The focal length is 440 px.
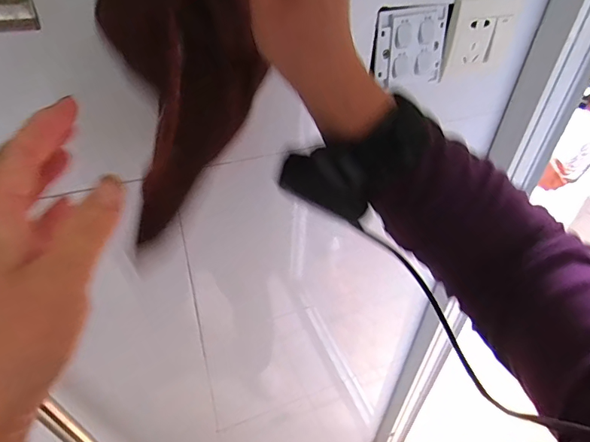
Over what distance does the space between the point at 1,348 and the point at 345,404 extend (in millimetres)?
1459

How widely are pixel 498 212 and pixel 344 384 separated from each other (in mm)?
1366

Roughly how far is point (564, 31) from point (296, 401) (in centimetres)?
128.5

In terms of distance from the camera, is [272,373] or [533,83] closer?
[533,83]

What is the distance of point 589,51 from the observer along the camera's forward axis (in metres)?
0.515

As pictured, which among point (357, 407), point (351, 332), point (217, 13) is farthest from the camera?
point (351, 332)

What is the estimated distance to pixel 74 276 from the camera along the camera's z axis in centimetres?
18.0

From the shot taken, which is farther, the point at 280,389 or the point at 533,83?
the point at 280,389

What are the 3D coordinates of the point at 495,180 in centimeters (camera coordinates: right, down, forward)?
(14.0, -2.8, 30.1)

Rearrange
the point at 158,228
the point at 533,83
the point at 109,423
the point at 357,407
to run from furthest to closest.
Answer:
the point at 357,407, the point at 109,423, the point at 533,83, the point at 158,228

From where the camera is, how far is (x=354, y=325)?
5.797ft

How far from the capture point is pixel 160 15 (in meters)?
0.224

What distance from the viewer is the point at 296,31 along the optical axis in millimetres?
226

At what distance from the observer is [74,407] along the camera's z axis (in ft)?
2.136

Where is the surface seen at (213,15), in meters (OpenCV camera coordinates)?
(-0.042, -0.107, 0.229)

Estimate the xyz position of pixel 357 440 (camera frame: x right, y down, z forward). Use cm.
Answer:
(19.5, 68.0, 136.6)

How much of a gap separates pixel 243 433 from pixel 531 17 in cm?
109.2

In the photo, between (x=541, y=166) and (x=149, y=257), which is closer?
(x=149, y=257)

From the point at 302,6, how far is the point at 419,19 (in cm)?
25.3

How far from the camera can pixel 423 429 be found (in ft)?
3.703

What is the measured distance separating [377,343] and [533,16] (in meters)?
1.419

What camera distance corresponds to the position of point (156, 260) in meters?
0.350

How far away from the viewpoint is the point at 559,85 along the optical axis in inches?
21.18
